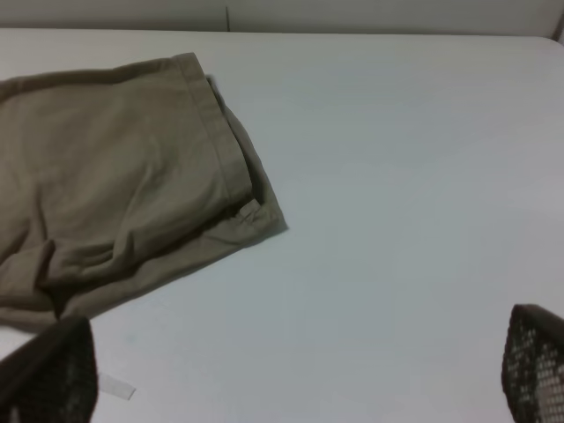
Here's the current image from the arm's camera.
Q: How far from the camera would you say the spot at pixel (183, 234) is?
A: About 46.7 cm.
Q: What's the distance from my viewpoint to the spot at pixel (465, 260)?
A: Close to 46.4 cm.
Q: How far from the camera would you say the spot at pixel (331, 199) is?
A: 50.6 cm, roughly.
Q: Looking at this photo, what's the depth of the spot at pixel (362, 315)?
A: Maybe 42.8 cm.
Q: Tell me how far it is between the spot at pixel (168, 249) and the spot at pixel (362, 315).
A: They're about 17.3 cm apart.
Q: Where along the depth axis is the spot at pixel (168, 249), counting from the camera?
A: 46.2 cm from the camera.
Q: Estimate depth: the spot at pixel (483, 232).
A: About 48.4 cm from the camera.
